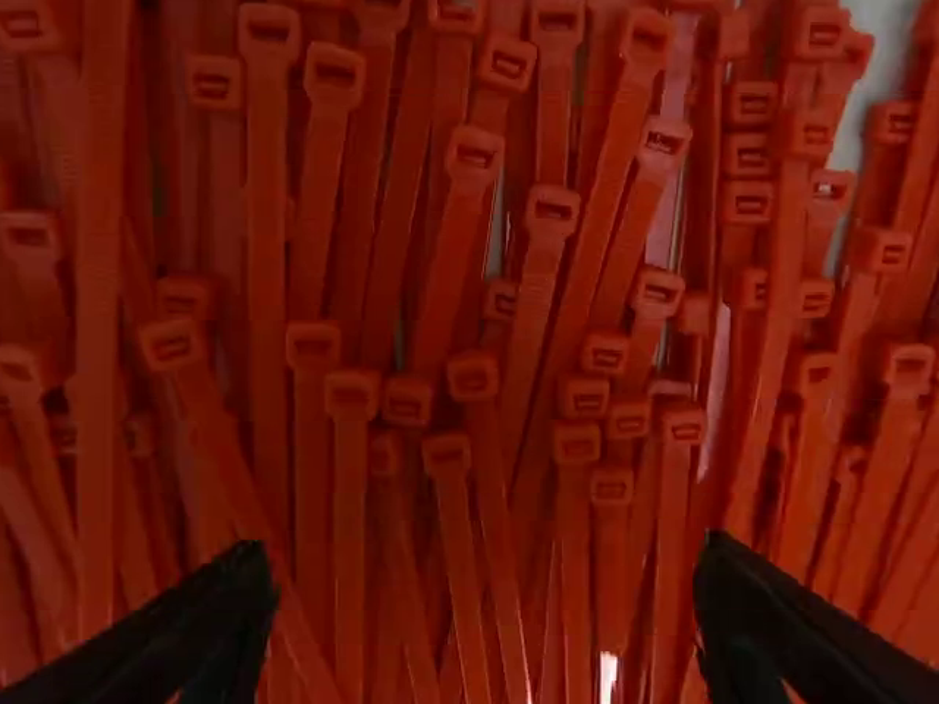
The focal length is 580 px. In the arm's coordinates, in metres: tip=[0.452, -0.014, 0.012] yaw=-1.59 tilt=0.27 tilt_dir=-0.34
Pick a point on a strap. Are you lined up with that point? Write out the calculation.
Strap: pixel (448, 461)
Spot straight below the gripper: (475, 507)
Error right in the picture ≈ -0.005 m
Error up in the picture ≈ 0.011 m
Picture right, in the arm's axes = (cos(yaw), sin(yaw)) = (cos(-1.59), sin(-1.59)) = (-0.019, -1.000)
Picture up, in the arm's axes = (-sin(yaw), cos(yaw)) = (1.000, -0.019)
Move = error right * picture right + error up * picture up = -0.005 * (-0.019, -1.000) + 0.011 * (1.000, -0.019) = (0.011, 0.005) m
Target = tip + move = (0.452, -0.014) + (0.011, 0.005) = (0.463, -0.009) m
Distance to move = sqrt(0.011^2 + 0.005^2) = 0.012 m
Lined up (within 0.02 m)? 0.012 < 0.02, so yes
